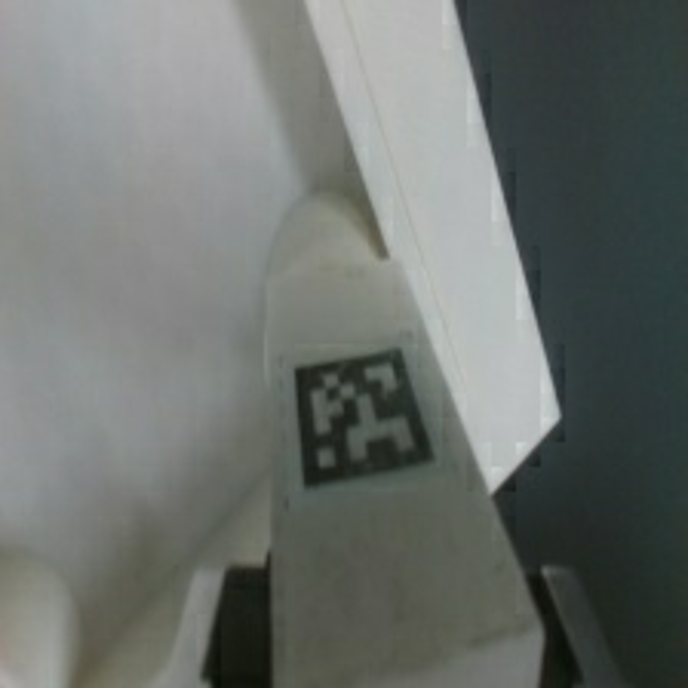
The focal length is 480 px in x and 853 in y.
Query: Depth estimate for the spot at (x=32, y=314), please. In cm, please. Digits only.
Result: 13.4
Query: Distance between the spot at (x=53, y=505) and the spot at (x=628, y=311) please
In cm, please. Digits only.
Result: 18.4
Query: Which is more close to camera, the spot at (x=459, y=388) or the spot at (x=53, y=505)?
Result: spot at (x=459, y=388)
Query: Is the spot at (x=628, y=311) more remote from the camera than the spot at (x=124, y=234)? Yes or no?
Result: Yes.
Query: Find the depth of the spot at (x=443, y=231). In cm, please. Digits only.
Result: 11.6
Query: Checking: how far is the spot at (x=459, y=388) from the spot at (x=32, y=314)? In cm, please. Digits only.
Result: 11.7
Query: Taking depth into account, what's the distance between the spot at (x=124, y=234) and the spot at (x=542, y=471)? In cm, please. Digits only.
Result: 14.0
